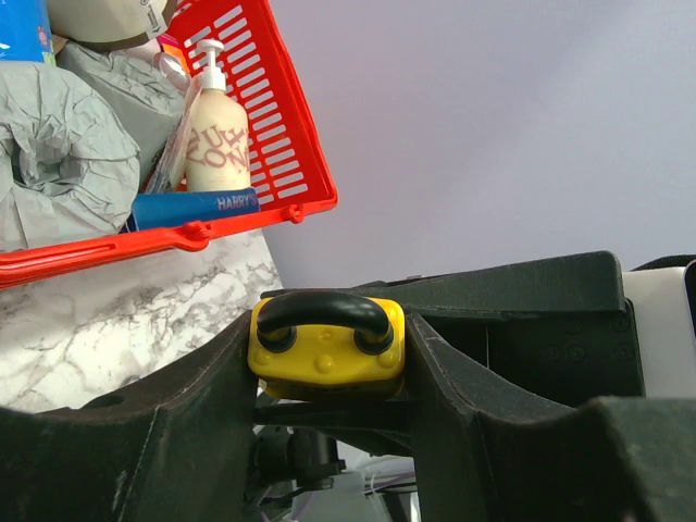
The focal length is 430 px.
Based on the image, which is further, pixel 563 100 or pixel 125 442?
pixel 563 100

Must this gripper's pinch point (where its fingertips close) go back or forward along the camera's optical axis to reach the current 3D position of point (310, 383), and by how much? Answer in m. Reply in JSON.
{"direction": "back", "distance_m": 0.033}

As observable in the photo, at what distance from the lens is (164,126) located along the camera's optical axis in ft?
1.28

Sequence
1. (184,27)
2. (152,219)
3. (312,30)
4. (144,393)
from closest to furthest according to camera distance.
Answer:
(144,393), (152,219), (184,27), (312,30)

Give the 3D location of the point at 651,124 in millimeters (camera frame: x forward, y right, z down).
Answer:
(643, 460, -216)

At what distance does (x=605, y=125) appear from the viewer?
663 millimetres

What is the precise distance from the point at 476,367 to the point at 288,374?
5.0cm

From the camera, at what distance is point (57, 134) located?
223 mm

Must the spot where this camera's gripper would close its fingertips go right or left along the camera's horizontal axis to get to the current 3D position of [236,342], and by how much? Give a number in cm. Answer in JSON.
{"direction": "left", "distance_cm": 2.3}

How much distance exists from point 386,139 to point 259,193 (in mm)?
304

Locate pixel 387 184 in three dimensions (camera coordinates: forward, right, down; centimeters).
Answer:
(79.0, 6.8, -15.2)

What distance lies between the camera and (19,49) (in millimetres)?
225

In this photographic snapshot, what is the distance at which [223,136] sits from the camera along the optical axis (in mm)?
495

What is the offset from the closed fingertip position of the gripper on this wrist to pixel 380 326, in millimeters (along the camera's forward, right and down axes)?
(-42, 14, -3)

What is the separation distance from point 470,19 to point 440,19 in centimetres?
4.8

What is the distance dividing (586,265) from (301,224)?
737 millimetres

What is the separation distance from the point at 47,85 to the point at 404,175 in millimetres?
617

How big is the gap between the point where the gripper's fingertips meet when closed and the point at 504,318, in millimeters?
61

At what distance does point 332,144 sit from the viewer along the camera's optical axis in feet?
2.65

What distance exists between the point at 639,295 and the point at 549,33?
26.02 inches

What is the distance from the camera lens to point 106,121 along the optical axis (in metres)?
0.25

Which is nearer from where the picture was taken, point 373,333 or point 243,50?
point 373,333

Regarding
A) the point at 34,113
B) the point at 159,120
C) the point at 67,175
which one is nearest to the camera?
the point at 34,113

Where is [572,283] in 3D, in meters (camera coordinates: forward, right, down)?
(0.148, 0.077, 0.006)

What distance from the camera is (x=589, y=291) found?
14.6cm

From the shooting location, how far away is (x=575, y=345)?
0.16 m

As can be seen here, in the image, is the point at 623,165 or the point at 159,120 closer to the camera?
the point at 159,120
